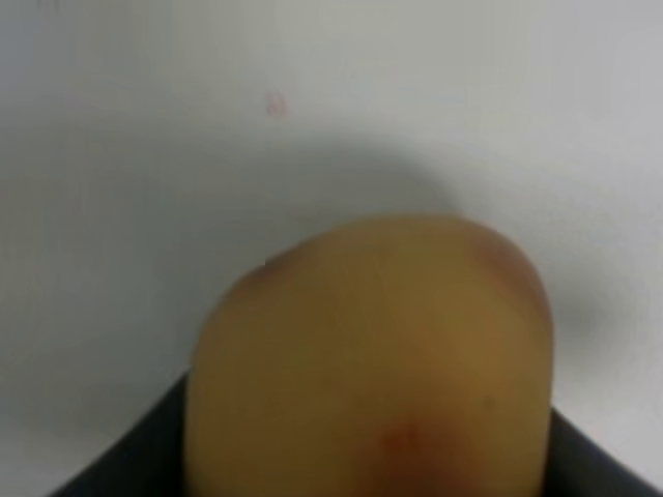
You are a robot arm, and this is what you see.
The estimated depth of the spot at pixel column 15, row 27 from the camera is 133 mm.
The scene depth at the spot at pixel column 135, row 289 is 137 mm.
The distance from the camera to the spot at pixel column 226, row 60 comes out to 132 mm.
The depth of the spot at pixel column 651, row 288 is 134 mm.
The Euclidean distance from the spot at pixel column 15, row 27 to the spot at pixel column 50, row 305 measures 60 mm.
